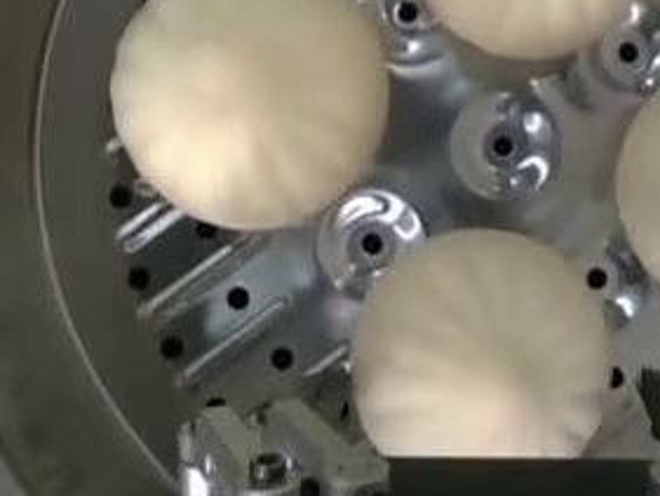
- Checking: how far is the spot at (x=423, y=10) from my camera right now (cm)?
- ~24 centimetres
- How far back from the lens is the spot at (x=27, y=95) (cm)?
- ~23 centimetres
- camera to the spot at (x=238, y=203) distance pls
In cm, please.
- ~21 centimetres
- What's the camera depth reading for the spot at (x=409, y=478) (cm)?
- ~16 centimetres
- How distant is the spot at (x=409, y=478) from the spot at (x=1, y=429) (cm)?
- ~9 centimetres
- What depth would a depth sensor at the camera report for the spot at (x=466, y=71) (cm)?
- ~24 centimetres
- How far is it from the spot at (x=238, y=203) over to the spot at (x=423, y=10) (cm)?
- ~9 centimetres
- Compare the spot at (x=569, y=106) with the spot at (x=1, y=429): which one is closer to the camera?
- the spot at (x=1, y=429)
